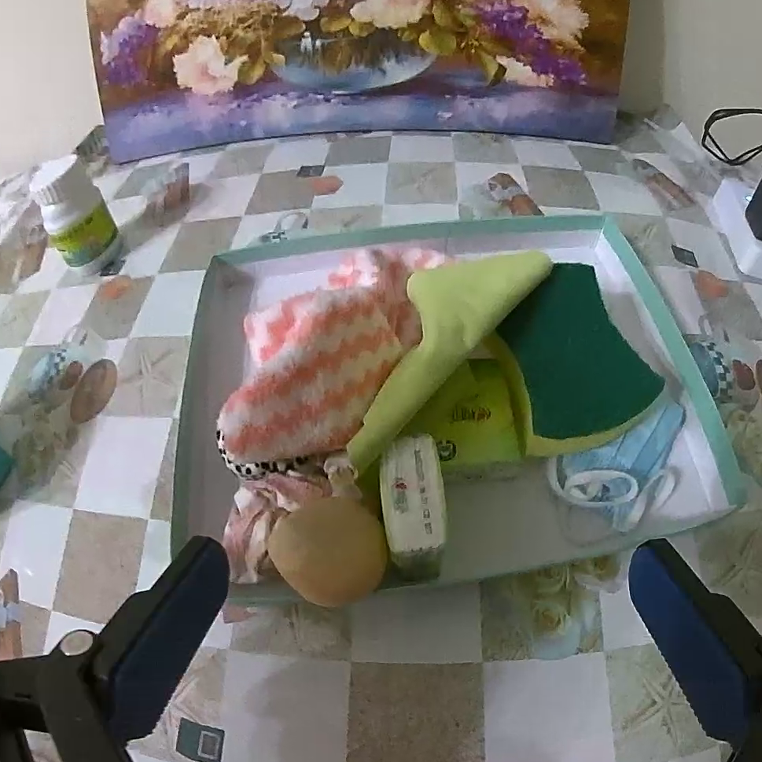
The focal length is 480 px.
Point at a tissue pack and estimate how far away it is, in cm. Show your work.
Location: (413, 506)
Edges: (381, 510), (446, 503)
Span in pixels = sqrt((446 - 381)^2 + (510 - 503)^2) = 65 px
Actual span: about 2.4 cm
Depth = focal length * actual span / span in pixels = 480 * 2.4 / 65 = 17.7 cm
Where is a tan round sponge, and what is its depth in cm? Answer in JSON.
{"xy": [330, 549], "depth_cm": 19.0}
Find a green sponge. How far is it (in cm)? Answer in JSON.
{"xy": [580, 356], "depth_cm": 22.8}
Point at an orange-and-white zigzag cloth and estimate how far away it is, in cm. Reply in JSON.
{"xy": [314, 388], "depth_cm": 20.9}
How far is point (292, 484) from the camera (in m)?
0.221
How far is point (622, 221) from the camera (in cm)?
36.7
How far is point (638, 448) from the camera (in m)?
0.236
